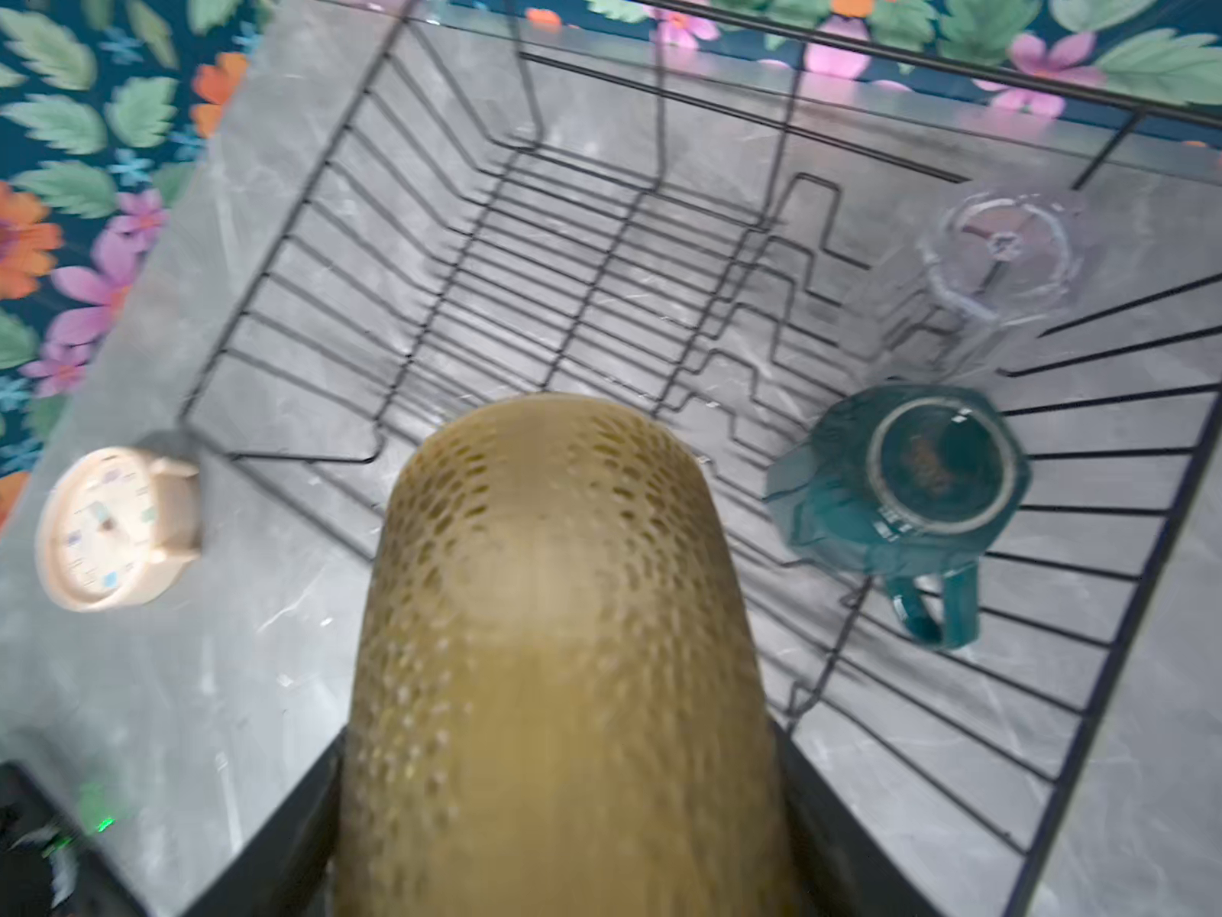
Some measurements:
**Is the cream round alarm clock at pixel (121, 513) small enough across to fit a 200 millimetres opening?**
yep

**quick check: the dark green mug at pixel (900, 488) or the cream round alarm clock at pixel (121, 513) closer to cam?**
the dark green mug

